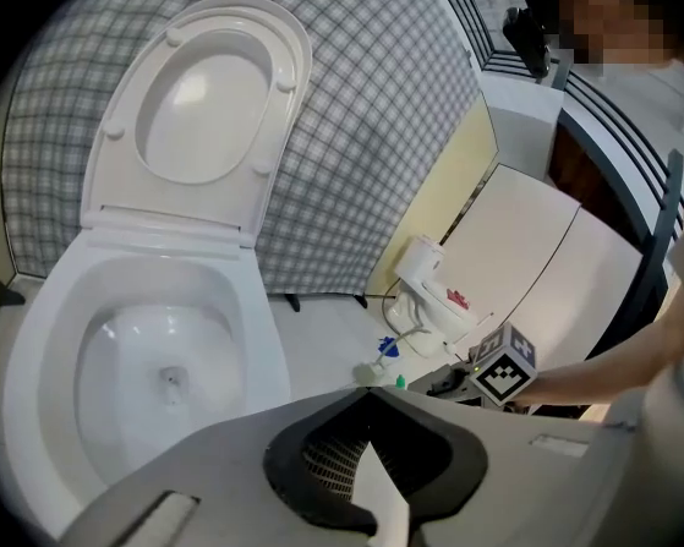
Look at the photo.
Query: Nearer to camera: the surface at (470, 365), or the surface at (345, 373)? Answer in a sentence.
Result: Checking the surface at (470, 365) against the surface at (345, 373), the one with less depth is the surface at (470, 365).
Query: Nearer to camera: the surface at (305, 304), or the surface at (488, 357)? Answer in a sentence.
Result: Checking the surface at (305, 304) against the surface at (488, 357), the one with less depth is the surface at (488, 357).
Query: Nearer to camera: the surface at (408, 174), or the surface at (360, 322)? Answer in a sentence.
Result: Checking the surface at (408, 174) against the surface at (360, 322), the one with less depth is the surface at (408, 174).
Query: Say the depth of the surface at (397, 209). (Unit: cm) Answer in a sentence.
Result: In camera coordinates, the surface at (397, 209) has a depth of 105.0 cm.
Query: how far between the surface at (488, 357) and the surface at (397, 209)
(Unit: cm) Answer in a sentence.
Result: The surface at (397, 209) lies at a distance from the surface at (488, 357) of about 101.3 cm.
